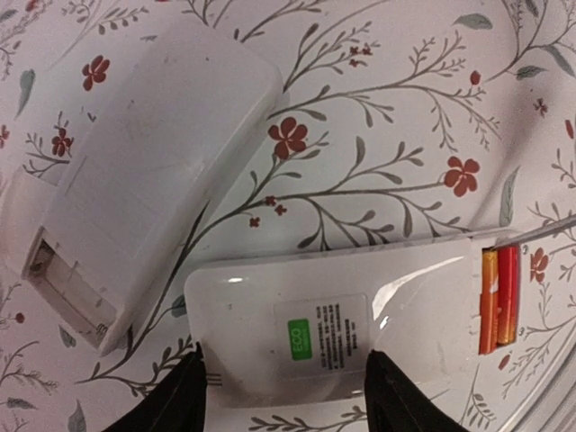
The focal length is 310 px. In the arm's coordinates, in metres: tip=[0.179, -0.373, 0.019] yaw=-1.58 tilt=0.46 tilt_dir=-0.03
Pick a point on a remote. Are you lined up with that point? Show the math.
Remote: pixel (341, 329)
Going straight down, the gripper lands at: (286, 366)
Offset right in the image ≈ 0.018 m
Offset up in the image ≈ 0.013 m
Image right, in the arm's axes = (cos(yaw), sin(yaw)) = (cos(-1.58), sin(-1.58)) = (-0.009, -1.000)
Image up, in the arm's axes = (-sin(yaw), cos(yaw)) = (1.000, -0.009)
Move = offset right × image right + offset up × image up = 0.018 × (-0.009, -1.000) + 0.013 × (1.000, -0.009) = (0.013, -0.018) m
Goal = tip + move = (0.179, -0.373) + (0.013, -0.018) = (0.192, -0.391) m
Distance to move = √(0.013² + (-0.018)²) = 0.022 m
Lined up (within 0.02 m)? 0.022 ≥ 0.02, so no
